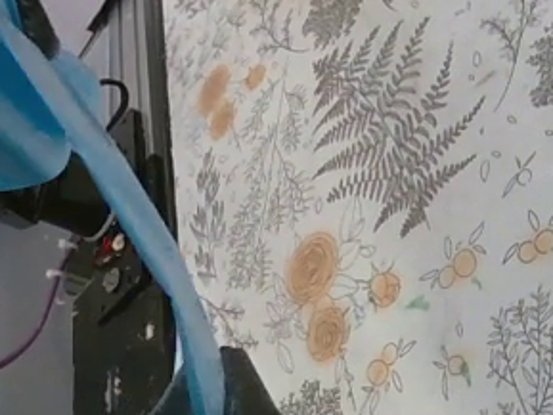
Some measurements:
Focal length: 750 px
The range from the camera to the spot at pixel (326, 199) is 404 mm.
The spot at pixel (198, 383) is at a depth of 118 mm.
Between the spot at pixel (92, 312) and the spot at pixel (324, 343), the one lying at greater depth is the spot at pixel (92, 312).
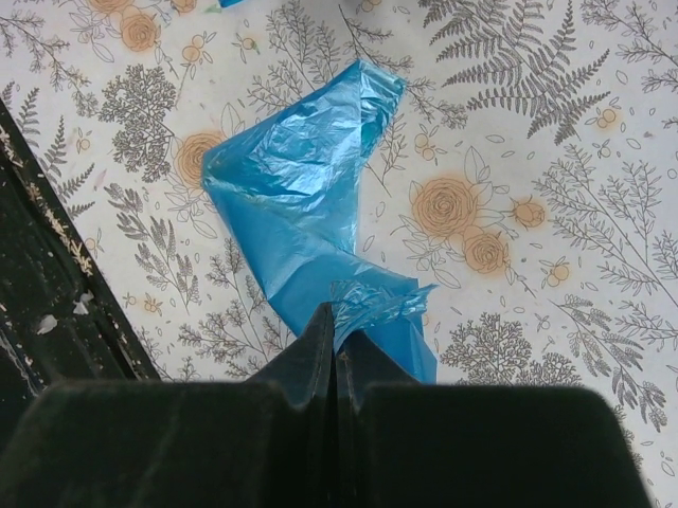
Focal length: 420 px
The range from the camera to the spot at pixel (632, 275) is 274 mm.
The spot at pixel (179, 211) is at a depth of 296 mm.
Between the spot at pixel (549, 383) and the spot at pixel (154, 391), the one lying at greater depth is the spot at pixel (549, 383).
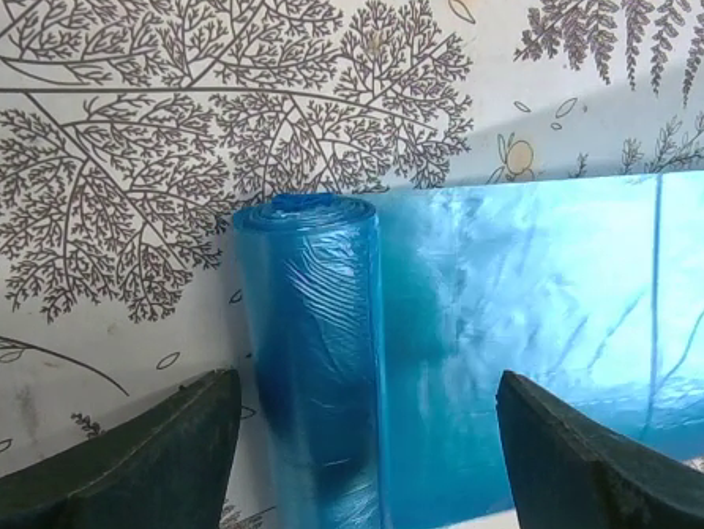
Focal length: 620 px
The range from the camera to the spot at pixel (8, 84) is 113 mm.
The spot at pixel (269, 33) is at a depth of 135 mm.
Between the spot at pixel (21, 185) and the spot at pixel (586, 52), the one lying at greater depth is the spot at pixel (586, 52).
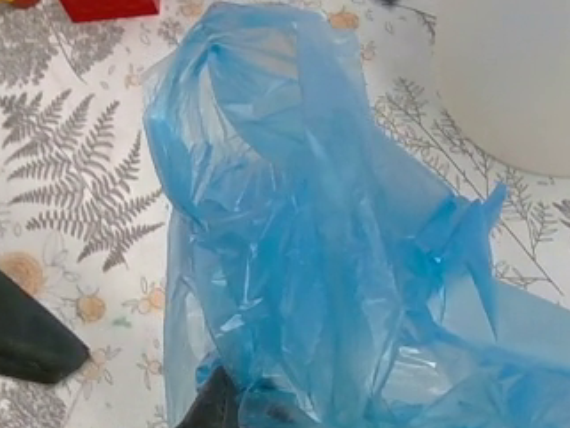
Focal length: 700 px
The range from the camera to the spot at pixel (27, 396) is 417 mm.
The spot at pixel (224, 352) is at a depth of 129 mm.
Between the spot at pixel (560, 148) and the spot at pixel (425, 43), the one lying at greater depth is the spot at pixel (425, 43).
